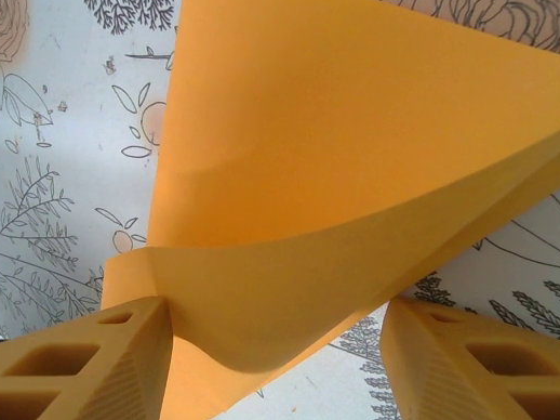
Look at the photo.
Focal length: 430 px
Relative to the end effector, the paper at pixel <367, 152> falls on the right.
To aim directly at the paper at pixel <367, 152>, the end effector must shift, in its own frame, up.
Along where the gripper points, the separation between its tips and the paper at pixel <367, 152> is 0.6 centimetres.
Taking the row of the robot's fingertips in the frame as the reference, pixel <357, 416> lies below it.
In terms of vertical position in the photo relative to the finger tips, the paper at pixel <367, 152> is further up.
